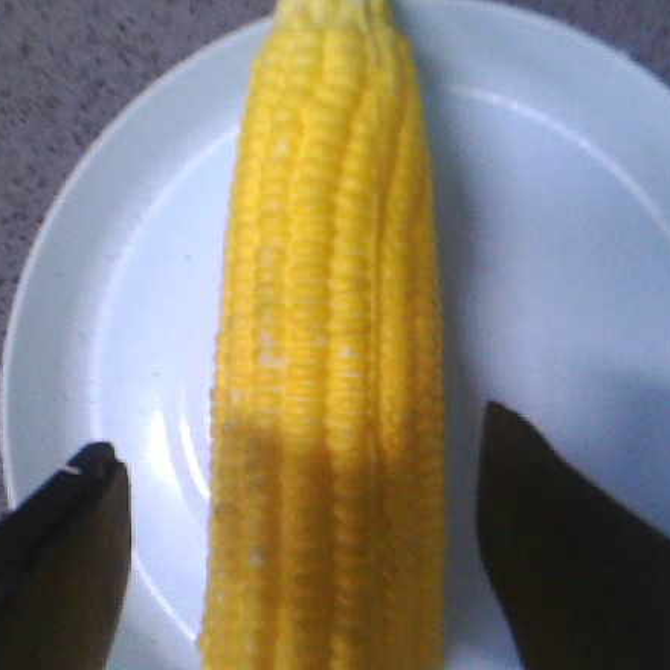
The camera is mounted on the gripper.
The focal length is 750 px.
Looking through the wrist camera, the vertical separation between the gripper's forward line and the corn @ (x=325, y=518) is 1.3 cm down.
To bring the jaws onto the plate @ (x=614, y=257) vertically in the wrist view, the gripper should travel 1.7 cm up.
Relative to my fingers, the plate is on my right.
